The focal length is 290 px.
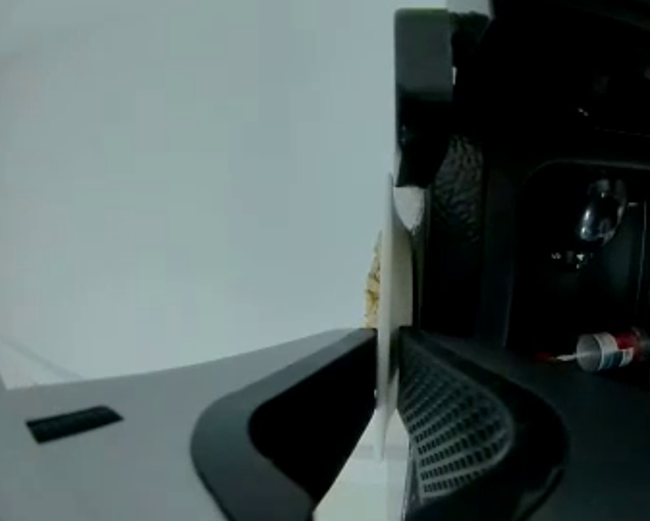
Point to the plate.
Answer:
(390, 238)

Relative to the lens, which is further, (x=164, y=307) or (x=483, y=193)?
(x=164, y=307)

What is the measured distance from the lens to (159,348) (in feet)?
2.066

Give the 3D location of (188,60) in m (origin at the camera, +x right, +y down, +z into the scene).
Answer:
(-0.264, -0.338, 0.434)

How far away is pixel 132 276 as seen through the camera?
1.937 feet

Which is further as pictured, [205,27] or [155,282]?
[155,282]

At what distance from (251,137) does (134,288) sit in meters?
0.411

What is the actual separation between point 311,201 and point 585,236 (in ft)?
1.270

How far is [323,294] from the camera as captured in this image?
50.8 centimetres

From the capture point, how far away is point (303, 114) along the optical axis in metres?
0.423

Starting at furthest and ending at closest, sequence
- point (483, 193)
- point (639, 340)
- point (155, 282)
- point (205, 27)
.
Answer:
1. point (155, 282)
2. point (205, 27)
3. point (639, 340)
4. point (483, 193)

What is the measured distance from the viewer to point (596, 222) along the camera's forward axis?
11.9 centimetres

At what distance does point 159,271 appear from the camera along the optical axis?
569 millimetres

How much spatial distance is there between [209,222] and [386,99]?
1.205ft

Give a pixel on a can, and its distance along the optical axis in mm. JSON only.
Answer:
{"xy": [610, 350], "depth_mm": 329}

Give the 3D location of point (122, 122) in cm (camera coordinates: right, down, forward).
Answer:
(-41.6, -24.5, 49.8)

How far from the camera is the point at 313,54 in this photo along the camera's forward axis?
389 millimetres

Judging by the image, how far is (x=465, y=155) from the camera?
0.296 ft

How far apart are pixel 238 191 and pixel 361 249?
0.227 meters
